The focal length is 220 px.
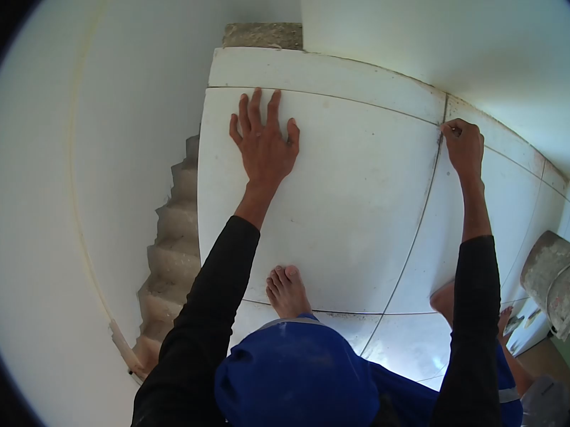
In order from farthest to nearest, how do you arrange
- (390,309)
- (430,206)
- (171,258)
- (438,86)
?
1. (171,258)
2. (390,309)
3. (430,206)
4. (438,86)

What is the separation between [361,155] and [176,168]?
157.5 centimetres

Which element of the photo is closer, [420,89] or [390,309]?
[420,89]

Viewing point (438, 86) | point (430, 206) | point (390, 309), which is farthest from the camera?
point (390, 309)

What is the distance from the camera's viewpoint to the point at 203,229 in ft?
1.574

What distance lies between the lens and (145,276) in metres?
1.260

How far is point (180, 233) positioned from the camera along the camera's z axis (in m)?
1.513

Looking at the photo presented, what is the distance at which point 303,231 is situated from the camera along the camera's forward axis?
458 mm

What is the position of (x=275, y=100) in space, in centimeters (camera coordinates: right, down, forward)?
(-2.1, -20.0, 35.3)

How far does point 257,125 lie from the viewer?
0.361m

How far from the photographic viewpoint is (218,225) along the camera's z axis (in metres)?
0.466

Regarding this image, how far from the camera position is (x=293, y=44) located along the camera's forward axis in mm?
359

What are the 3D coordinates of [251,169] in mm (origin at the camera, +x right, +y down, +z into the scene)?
(-62, -80, 391)

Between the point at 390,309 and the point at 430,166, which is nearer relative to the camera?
the point at 430,166

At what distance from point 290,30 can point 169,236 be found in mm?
1518

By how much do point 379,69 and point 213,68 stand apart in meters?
0.333

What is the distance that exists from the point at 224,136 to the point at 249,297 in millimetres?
389

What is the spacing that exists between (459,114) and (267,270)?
22.51 inches

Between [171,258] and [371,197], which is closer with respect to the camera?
[371,197]

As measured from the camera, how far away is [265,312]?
0.536m

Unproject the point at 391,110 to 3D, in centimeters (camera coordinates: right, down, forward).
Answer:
(20.1, -20.1, 35.2)

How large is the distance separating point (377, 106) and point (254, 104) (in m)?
0.231

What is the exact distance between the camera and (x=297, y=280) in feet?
1.570
